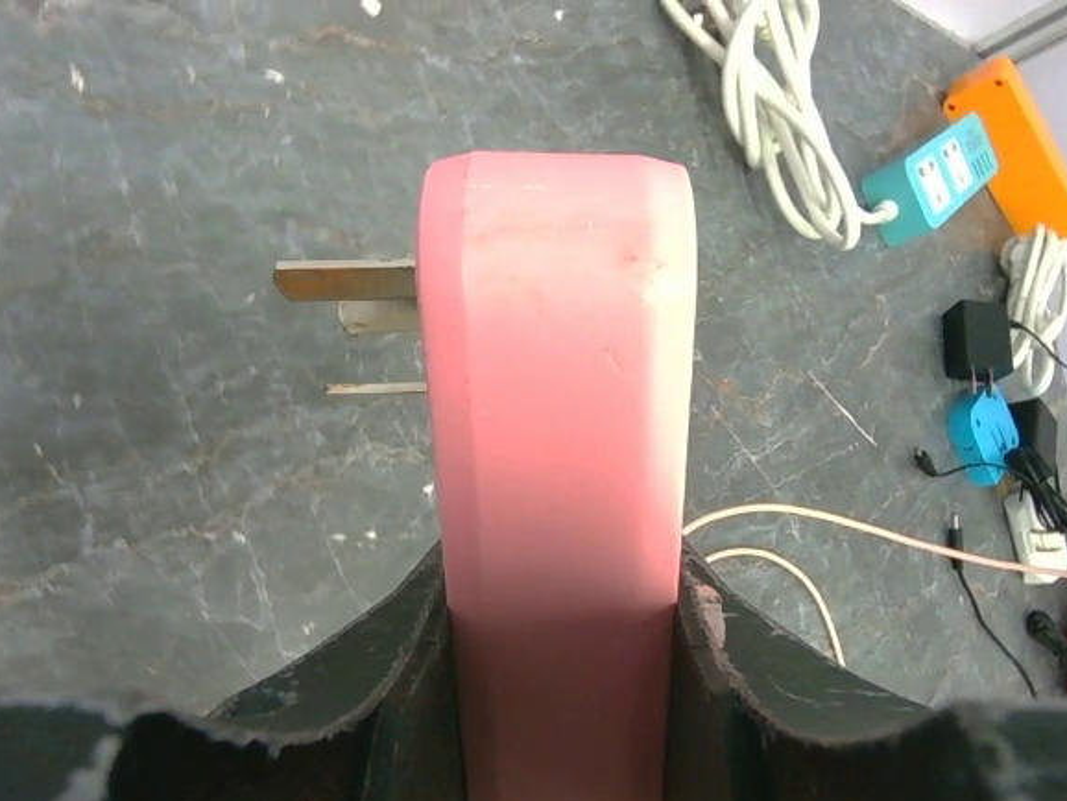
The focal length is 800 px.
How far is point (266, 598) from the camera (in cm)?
23.0
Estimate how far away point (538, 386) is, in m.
0.089
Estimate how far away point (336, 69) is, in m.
0.276
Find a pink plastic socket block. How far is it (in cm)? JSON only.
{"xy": [556, 231], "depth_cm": 8.4}
